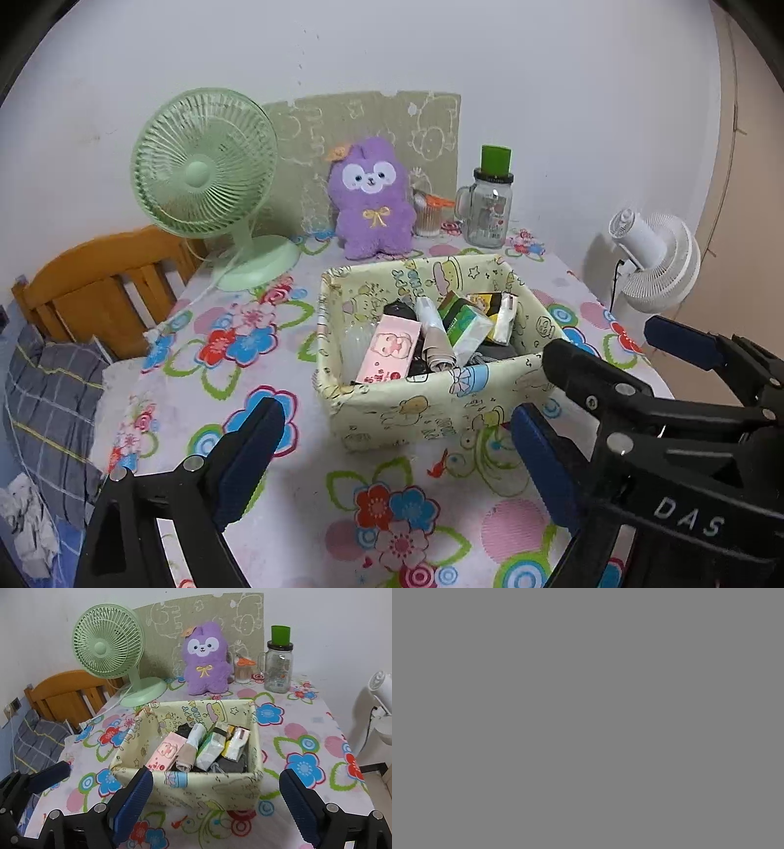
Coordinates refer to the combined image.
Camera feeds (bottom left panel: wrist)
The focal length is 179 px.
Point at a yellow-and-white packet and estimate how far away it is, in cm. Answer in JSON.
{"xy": [235, 744], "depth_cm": 24.6}
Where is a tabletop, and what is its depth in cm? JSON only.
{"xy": [318, 704], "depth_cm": 42.6}
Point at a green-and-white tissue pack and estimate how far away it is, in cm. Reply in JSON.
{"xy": [211, 748], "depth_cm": 24.1}
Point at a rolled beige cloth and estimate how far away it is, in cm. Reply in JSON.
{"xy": [186, 755], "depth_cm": 24.0}
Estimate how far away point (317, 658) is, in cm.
52.6
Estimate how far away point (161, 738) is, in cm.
33.8
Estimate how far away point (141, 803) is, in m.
0.09
